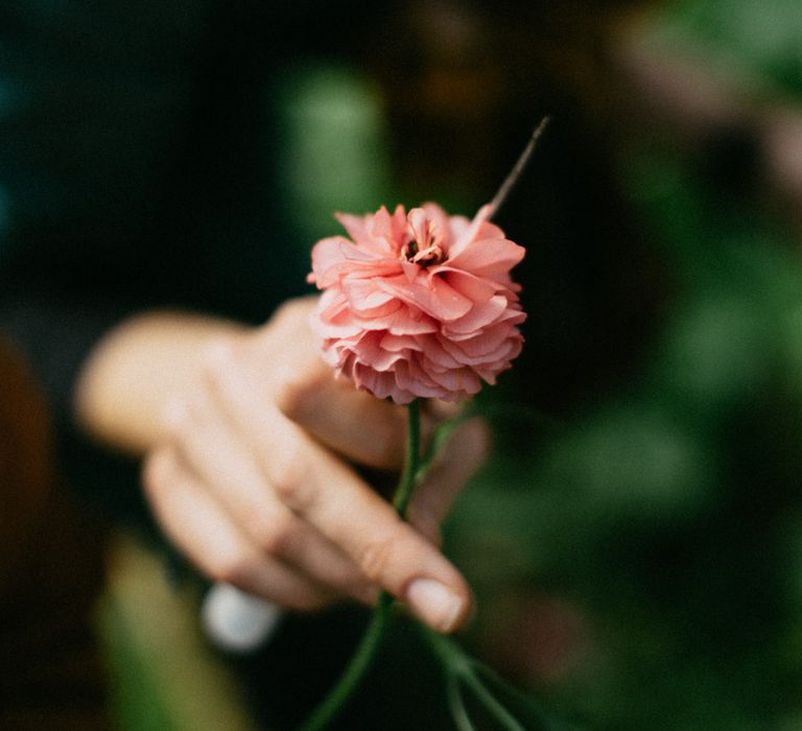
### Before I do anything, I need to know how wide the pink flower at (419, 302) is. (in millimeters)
about 56 millimeters

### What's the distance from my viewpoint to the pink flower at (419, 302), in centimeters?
about 32.5 centimeters

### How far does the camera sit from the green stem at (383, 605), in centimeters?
about 40.1 centimeters

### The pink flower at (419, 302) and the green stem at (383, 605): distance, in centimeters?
about 11.8 centimeters

